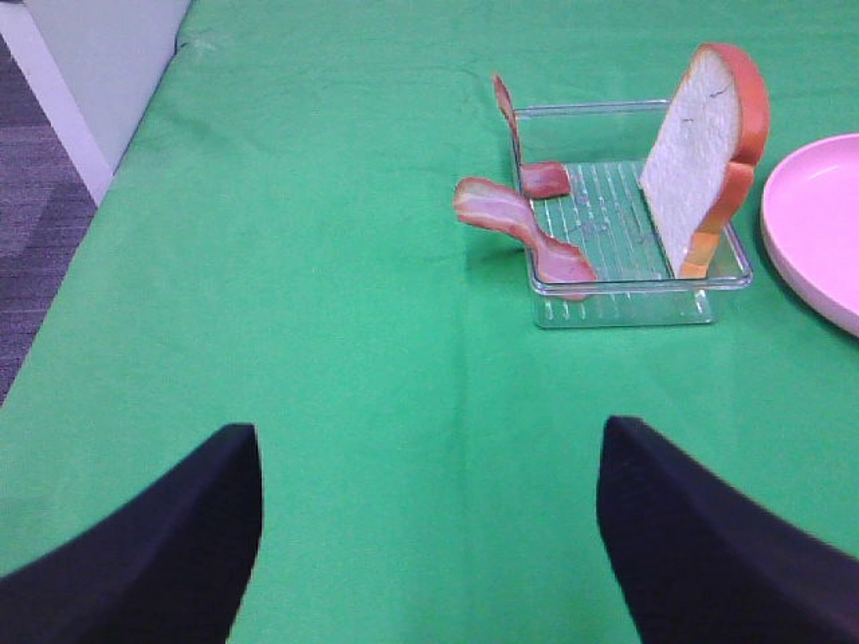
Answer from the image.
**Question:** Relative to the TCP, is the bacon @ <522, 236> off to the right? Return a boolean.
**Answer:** true

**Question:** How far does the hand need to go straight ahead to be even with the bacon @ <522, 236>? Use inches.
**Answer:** 11.8

